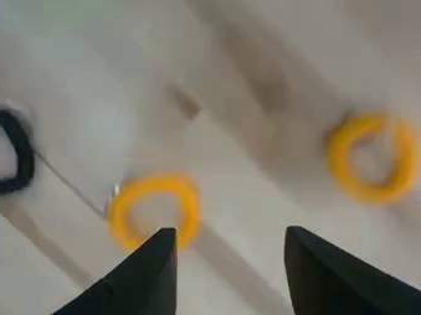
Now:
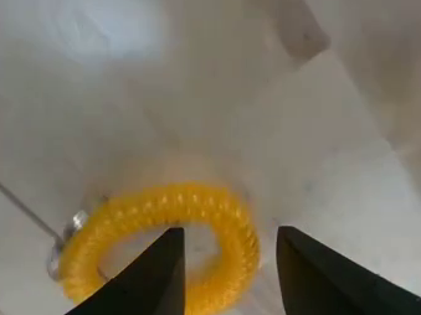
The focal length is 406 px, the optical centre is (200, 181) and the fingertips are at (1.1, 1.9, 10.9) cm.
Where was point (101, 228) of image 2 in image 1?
[126, 195]
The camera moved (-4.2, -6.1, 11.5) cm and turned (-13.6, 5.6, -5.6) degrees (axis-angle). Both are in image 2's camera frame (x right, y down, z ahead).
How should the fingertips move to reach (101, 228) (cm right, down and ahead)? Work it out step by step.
In image 1: (126, 195)
Lens distortion: small
With the camera's turn undone = (126, 195) rotated by (13.6, -5.6, 5.6) degrees = (86, 87)
Shift in y = 87 - 228 = -141 px
Pixels from centre = 87 - 181 = -94 px
Depth = (focal length · move down - pixels from centre · move ahead) / shift = (406 · (-6.1) - (-94) · 11.5) / (-141) = (-2476.6 - (-1081)) / (-141) = -1395.6 / (-141) = 9.9 cm
Right of the camera = (x - centre x) · depth / focal length = (101 - 200) · 9.9 / 406 = -2.4 cm
Down from the camera = (y - centre y) · depth / focal length = (228 - 181) · 9.9 / 406 = 1.1 cm
Offset = (right, down, depth) - fingertips = (-2.4, 1.1, 9.9) - (1.1, 1.9, 10.9) = (-3.5, -0.8, -1.0) cm
Between the fingers? maybe
